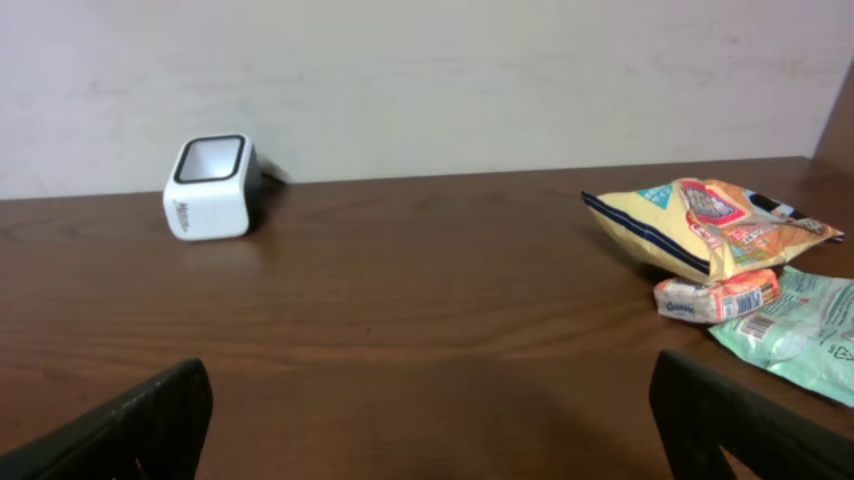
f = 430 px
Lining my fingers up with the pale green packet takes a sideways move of 26 cm to the right.
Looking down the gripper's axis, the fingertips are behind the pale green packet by 17 cm.
